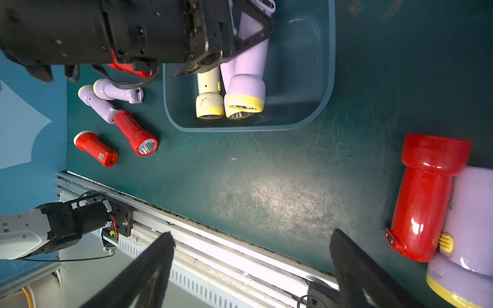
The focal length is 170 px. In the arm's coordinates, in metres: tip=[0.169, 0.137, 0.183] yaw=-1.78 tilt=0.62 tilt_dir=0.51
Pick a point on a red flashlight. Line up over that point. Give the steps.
Red flashlight: at (435, 157)
Going straight down, the gripper lands at: (298, 182)
Gap right in the picture ~ 0.131 m
Gap up in the picture ~ 0.041 m
Picture right, in the arm's axes = (cos(yaw), sin(yaw)) = (cos(-1.78), sin(-1.78)) = (-0.208, -0.978)
Picture up, in the arm's axes = (-sin(yaw), cos(yaw)) = (0.978, -0.208)
Move = gap right * picture right + gap up * picture up = 0.131 * (-0.208, -0.978) + 0.041 * (0.978, -0.208) = (0.013, -0.137) m
Goal = tip + move = (0.169, 0.137) + (0.013, -0.137) = (0.182, 0.000) m
Length of the move = sqrt(0.013**2 + (-0.137)**2) = 0.138 m
Lined up before the move (within 0.02 m)? 0.138 >= 0.02, so no
